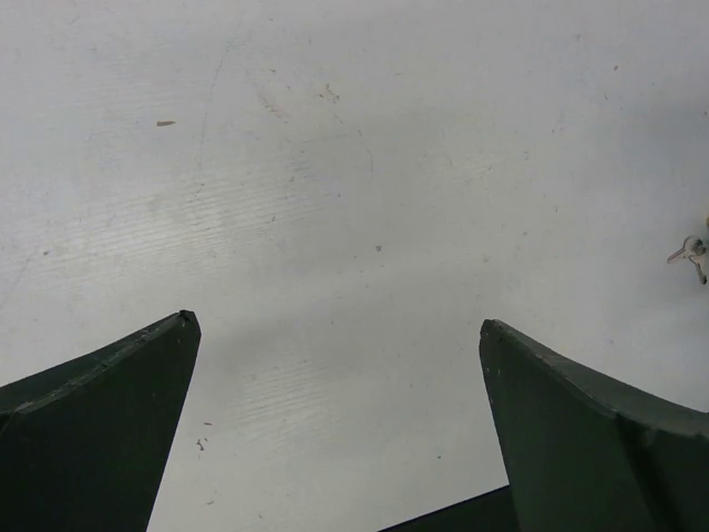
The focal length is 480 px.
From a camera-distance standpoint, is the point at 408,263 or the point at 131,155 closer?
the point at 131,155

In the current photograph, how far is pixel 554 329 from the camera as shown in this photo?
0.42 m

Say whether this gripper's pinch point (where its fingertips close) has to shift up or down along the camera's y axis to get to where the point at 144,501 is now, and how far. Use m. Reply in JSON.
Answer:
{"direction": "down", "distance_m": 0.038}

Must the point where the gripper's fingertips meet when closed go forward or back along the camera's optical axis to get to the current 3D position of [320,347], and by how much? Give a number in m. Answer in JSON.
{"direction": "forward", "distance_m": 0.225}

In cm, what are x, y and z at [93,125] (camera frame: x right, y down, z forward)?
(-18.6, -10.0, 34.1)

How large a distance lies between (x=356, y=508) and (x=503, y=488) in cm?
12.9

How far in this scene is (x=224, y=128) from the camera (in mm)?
361

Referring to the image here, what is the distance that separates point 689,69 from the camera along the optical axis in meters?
0.46

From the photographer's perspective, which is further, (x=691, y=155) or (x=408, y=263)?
(x=691, y=155)

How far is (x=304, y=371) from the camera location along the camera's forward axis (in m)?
0.37

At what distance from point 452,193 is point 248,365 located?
214 millimetres

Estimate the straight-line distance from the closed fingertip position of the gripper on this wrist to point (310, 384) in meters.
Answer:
0.24

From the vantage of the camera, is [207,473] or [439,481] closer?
[207,473]

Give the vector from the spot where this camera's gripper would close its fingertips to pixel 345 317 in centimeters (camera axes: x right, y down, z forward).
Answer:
(-0.2, 2.2, 22.9)

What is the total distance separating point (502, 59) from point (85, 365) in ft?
1.36

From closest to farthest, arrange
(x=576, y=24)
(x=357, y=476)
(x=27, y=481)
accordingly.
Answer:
(x=27, y=481) < (x=357, y=476) < (x=576, y=24)

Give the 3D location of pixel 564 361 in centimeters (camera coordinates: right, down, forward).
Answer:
(4.5, 2.1, 10.2)

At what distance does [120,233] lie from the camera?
343 millimetres

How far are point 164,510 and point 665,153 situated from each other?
0.53 metres

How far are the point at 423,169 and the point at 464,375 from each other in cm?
17.4

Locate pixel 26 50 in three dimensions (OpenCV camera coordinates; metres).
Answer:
(-0.229, -0.150, 0.332)

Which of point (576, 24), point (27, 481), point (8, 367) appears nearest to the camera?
point (27, 481)

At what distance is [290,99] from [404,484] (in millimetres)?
320

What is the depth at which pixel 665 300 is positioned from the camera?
1.464 feet

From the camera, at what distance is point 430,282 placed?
395 mm

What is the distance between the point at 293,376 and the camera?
0.37 meters

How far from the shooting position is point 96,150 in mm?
341
